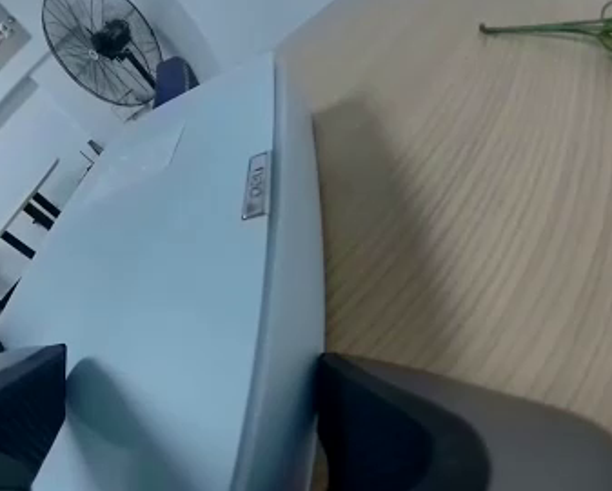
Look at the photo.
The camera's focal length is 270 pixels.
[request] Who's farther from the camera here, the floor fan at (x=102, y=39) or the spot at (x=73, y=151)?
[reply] the spot at (x=73, y=151)
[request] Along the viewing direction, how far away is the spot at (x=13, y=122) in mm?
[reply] 1350mm
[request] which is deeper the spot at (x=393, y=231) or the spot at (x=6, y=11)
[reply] the spot at (x=6, y=11)
